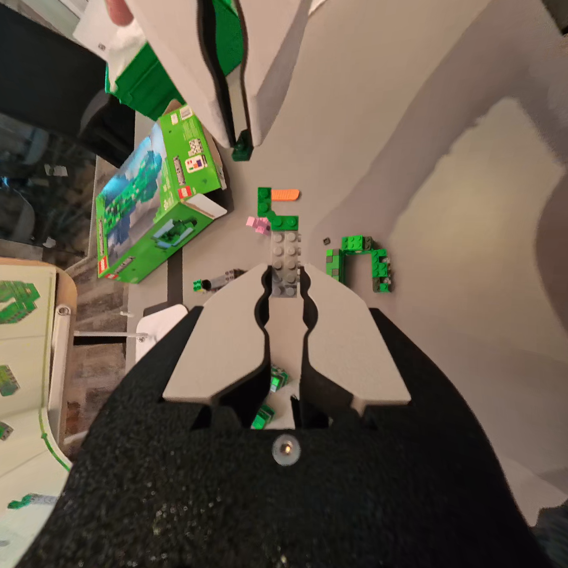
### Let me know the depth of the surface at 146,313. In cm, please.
Depth: 51.2 cm.

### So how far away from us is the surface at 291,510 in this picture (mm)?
Approximately 42 mm.

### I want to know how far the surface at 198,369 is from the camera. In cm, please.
It's about 7.1 cm away.

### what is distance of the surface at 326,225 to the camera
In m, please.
The depth is 0.327 m.

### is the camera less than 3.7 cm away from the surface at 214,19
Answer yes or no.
No

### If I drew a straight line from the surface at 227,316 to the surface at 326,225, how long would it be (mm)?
It's about 267 mm.

